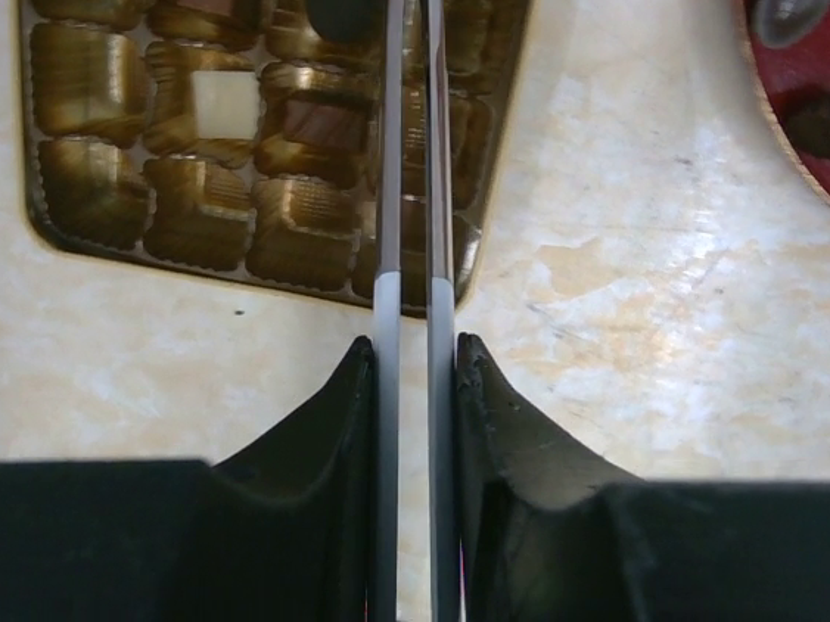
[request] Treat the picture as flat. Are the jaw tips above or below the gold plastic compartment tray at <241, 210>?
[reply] In the picture, the jaw tips are below the gold plastic compartment tray at <241, 210>.
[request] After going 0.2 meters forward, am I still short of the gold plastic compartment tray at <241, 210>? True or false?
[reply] false
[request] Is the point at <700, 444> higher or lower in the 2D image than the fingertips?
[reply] The point at <700, 444> is lower in the 2D image.
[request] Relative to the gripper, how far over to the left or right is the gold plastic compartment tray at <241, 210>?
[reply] To line the gripper up with the gold plastic compartment tray at <241, 210>, it needs to move 3.0 inches to the left.
